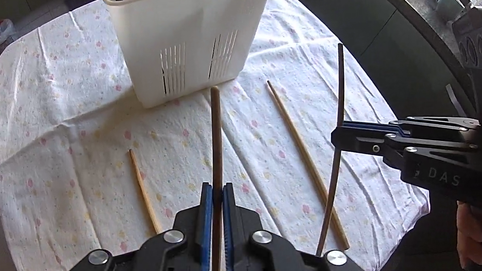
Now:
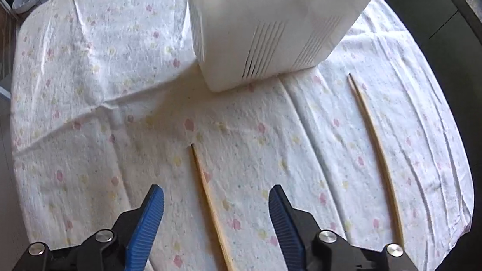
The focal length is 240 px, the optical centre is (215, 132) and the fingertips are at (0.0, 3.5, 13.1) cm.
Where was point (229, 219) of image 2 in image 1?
[162, 208]
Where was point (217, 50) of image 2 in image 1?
[136, 74]
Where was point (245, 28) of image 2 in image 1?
[150, 57]
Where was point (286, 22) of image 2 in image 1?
[184, 46]
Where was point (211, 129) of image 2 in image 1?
[145, 137]
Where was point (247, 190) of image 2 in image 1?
[175, 184]
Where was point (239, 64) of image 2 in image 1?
[158, 84]
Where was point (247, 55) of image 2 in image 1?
[163, 77]
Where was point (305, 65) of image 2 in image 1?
[223, 78]
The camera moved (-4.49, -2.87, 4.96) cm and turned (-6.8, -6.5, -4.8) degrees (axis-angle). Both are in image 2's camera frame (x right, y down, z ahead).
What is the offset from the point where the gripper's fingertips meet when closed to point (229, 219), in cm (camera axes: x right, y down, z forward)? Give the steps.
Same point in image 1: (162, 208)
Lens distortion: small
Corrected for the turn = (162, 208) rotated by (6.8, 6.5, 4.8) degrees = (186, 173)
Shift in y = 173 - 219 = -46 px
Pixels from centre = 173 - 132 = 41 px
Depth = (focal length * move down - pixels from centre * move ahead) / shift = (240 * (-2.87) - 41 * 4.96) / (-46) = (-688.8 - 203.36) / (-46) = -892.16 / (-46) = 19.4 cm
Right of the camera: about 1.2 cm
Down from the camera: about 7.4 cm
From the fingertips = (right, down, depth) - fingertips = (1.2, 7.4, 19.4) - (0.0, 3.5, 13.1) = (1.2, 3.9, 6.3) cm
Between the fingers? no
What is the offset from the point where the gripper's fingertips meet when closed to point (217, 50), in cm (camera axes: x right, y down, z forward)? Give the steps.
Same point in image 1: (136, 74)
Lens distortion: too large to triangulate
Depth: about 15.8 cm
Right of the camera: about 0.1 cm
Down from the camera: about -5.6 cm
From the fingertips = (right, down, depth) - fingertips = (0.1, -5.6, 15.8) - (0.0, 3.5, 13.1) = (0.1, -9.1, 2.7) cm
Between the fingers? no
